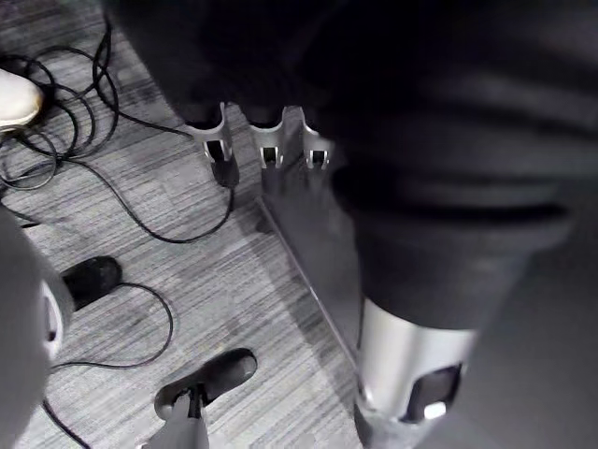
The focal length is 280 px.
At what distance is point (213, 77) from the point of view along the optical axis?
0.213 feet

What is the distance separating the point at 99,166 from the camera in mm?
510

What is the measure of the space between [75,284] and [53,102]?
32.4 cm

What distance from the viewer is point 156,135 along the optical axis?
1.793ft

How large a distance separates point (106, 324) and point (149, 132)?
1.186 feet

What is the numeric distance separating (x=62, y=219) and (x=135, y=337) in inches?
9.51

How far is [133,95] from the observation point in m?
0.536

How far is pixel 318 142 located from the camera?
13.1cm

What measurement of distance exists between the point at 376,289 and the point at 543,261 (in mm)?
85

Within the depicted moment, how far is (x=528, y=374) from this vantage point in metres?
0.130

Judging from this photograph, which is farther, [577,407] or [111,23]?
[111,23]

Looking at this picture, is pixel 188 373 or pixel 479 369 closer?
pixel 479 369

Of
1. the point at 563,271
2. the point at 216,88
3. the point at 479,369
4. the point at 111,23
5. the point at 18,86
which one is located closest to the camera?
the point at 216,88

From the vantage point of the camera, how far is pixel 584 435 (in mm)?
119

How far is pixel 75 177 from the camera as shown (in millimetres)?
496

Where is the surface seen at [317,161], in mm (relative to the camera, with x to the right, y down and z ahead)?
(5, -38, 144)

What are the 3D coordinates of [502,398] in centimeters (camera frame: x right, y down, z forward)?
(10.6, 8.9, 15.4)

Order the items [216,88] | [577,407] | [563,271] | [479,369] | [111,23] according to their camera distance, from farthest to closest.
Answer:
[111,23] > [479,369] > [577,407] > [563,271] > [216,88]

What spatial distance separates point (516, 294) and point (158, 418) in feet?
2.060

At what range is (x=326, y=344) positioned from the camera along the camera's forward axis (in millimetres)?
646

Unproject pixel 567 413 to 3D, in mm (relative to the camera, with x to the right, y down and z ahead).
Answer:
(114, 78, 122)

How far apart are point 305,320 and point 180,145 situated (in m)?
0.449

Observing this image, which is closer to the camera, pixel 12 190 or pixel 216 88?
pixel 216 88
